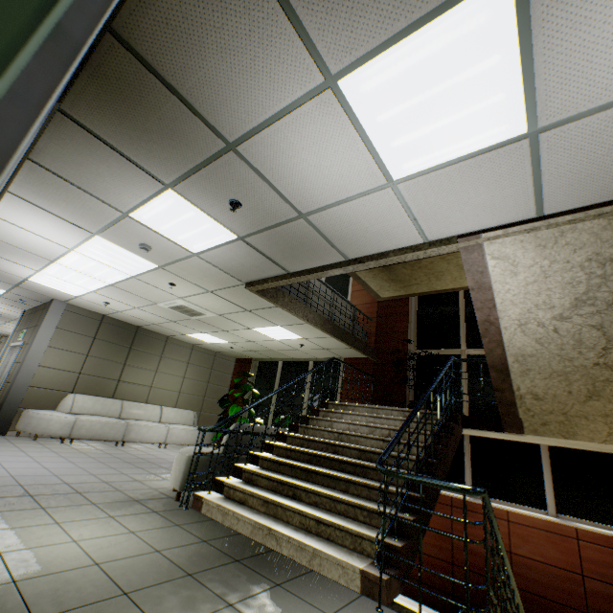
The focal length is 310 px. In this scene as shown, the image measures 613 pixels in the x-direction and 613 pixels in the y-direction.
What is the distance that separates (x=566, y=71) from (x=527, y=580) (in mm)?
7589

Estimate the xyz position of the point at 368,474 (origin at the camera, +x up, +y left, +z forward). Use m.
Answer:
(-2.18, -0.80, 3.98)

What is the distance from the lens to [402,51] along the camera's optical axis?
1.76 meters

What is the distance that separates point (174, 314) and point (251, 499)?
511cm

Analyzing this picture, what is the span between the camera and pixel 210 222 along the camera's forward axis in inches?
144

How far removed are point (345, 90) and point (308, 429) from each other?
4.96m

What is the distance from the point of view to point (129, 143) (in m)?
2.70

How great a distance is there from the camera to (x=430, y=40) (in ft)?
5.57

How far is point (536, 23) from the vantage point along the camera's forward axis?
5.14ft

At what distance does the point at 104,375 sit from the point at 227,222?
7.53 m

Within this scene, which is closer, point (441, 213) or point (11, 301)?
point (441, 213)

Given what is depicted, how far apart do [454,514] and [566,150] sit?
274 inches

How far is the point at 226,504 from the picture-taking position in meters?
3.79

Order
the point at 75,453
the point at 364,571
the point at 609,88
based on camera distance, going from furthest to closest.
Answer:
the point at 75,453 > the point at 364,571 > the point at 609,88

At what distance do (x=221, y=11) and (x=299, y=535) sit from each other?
167 inches

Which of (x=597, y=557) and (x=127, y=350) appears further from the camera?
(x=127, y=350)

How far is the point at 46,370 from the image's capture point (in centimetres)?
766

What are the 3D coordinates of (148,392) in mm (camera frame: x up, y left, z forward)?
(-2672, 4912, 9555)

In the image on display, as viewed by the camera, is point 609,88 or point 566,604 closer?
point 609,88

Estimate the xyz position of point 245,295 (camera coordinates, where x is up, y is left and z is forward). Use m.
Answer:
(0.21, 1.14, 5.72)

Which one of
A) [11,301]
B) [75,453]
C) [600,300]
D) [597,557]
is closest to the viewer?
[600,300]

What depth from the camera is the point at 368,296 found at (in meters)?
9.69

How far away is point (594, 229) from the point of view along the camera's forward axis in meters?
2.66
